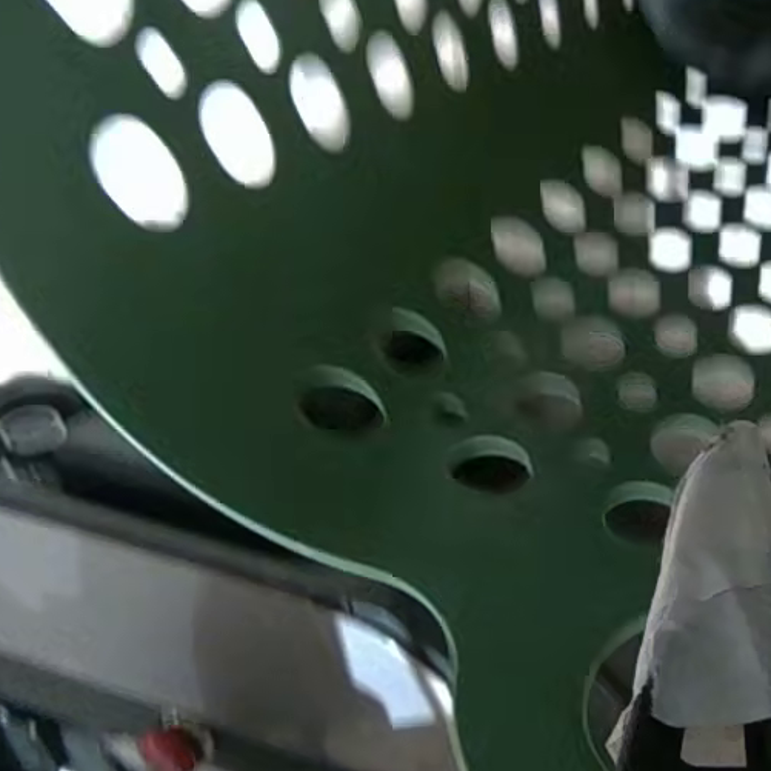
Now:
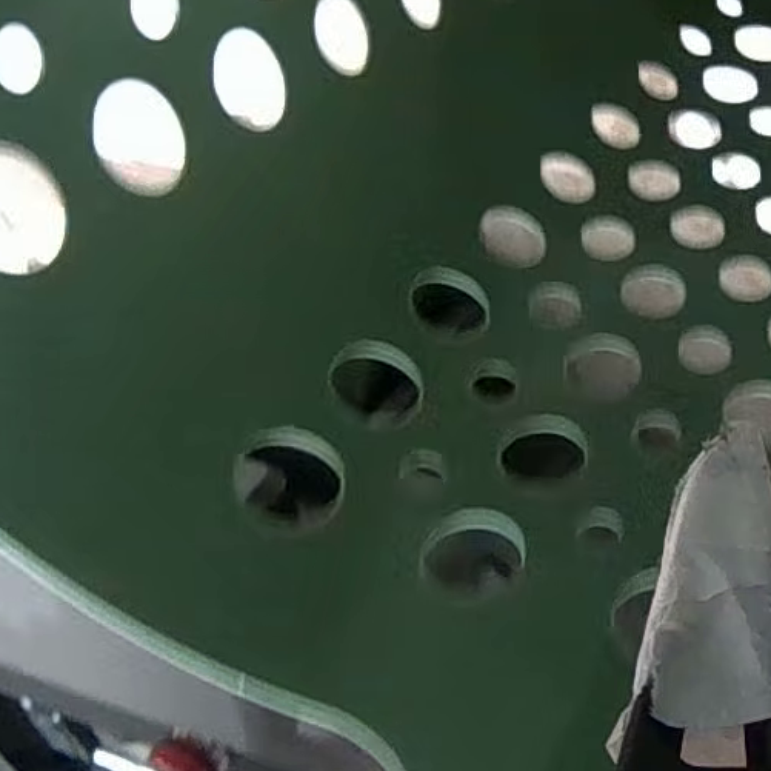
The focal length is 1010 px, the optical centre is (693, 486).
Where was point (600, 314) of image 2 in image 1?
[593, 303]
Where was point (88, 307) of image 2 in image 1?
[197, 252]
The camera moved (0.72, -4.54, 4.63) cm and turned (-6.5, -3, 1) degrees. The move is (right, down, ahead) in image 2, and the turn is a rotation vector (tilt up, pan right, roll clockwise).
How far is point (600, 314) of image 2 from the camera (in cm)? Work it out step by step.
Match in image 1: (593, 303)
Lens distortion: small
With the camera's turn undone = (593, 303) rotated by (6.5, 3, -1) degrees = (640, 184)
Shift in y = 184 − 314 = -130 px
Pixels from centre = 184 − 486 = -302 px
Depth = (focal length × move down − pixels from centre × move ahead) ÷ shift = (1010 × (-4.54) − (-302) × 4.63) ÷ (-130) = (-4585.4 − (-1398.26)) ÷ (-130) = -3187.14 ÷ (-130) = 24.5 cm
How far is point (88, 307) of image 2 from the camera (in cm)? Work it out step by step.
Match in image 1: (197, 252)
Lens distortion: small
With the camera's turn undone = (197, 252) rotated by (6.5, 3, -1) degrees = (241, 143)
Shift in y = 143 − 307 = -164 px
Pixels from centre = 143 − 486 = -343 px
Depth = (focal length × move down − pixels from centre × move ahead) ÷ shift = (1010 × (-4.54) − (-343) × 4.63) ÷ (-164) = (-4585.4 − (-1588.09)) ÷ (-164) = -2997.31 ÷ (-164) = 18.3 cm
